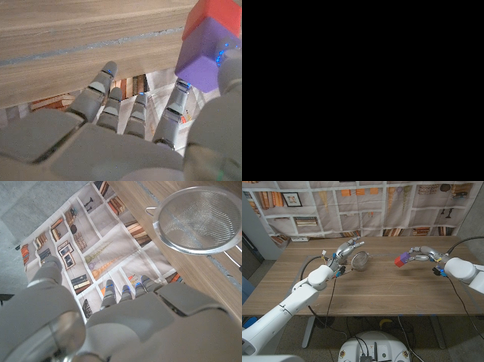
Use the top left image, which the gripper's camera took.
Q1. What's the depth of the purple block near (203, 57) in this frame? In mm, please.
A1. That's 116mm.

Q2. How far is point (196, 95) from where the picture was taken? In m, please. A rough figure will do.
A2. It's about 0.63m away.

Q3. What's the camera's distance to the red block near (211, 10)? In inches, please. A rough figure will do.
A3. That's 5in.

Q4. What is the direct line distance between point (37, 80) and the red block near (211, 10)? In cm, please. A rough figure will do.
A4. About 44cm.

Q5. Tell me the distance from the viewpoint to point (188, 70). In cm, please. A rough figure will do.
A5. About 13cm from the camera.

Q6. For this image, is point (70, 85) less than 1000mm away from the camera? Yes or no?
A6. yes

